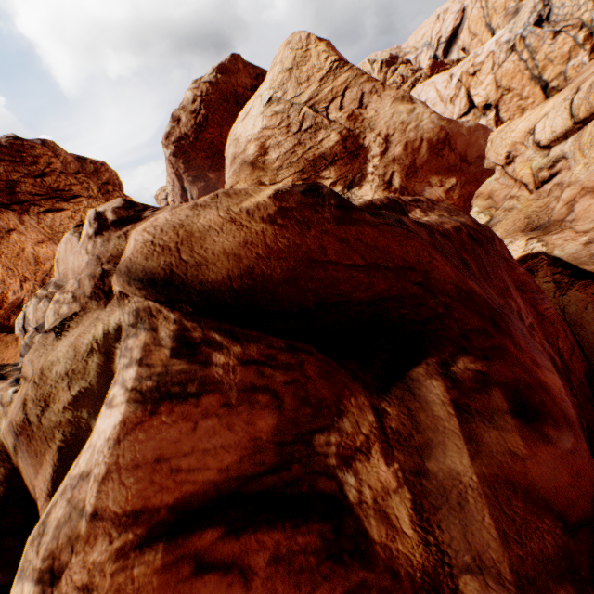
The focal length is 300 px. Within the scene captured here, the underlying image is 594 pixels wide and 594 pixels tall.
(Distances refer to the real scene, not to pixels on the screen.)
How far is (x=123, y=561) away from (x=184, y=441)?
3.88 ft

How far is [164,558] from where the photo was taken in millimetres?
3092

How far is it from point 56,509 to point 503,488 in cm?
526

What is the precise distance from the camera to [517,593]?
325 cm

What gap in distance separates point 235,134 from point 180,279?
3619 cm

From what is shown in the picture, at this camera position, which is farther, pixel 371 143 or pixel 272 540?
pixel 371 143

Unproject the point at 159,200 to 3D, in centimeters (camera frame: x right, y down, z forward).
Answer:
(-3469, -2418, 7475)

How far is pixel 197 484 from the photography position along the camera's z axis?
360cm

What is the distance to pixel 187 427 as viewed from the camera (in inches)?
153

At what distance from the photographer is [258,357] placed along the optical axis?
4.53 metres

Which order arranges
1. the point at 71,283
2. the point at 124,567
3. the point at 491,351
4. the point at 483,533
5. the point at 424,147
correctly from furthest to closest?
the point at 424,147 > the point at 71,283 > the point at 491,351 > the point at 483,533 > the point at 124,567

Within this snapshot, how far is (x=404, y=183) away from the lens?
27.9 m

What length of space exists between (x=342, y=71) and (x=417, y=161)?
1358 cm

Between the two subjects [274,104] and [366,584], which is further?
[274,104]

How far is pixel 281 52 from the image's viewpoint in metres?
34.4

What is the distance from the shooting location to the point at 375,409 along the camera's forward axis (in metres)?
4.45

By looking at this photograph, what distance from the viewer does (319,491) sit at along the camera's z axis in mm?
3973

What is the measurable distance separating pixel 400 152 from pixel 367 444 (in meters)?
29.1

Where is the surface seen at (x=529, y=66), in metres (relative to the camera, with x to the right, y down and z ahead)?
(28.28, -28.05, 36.12)

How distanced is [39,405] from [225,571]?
455cm

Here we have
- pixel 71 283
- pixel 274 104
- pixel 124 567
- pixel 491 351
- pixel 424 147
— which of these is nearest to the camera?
pixel 124 567

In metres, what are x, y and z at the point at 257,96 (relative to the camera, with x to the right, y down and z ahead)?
(-4.64, -23.64, 34.94)
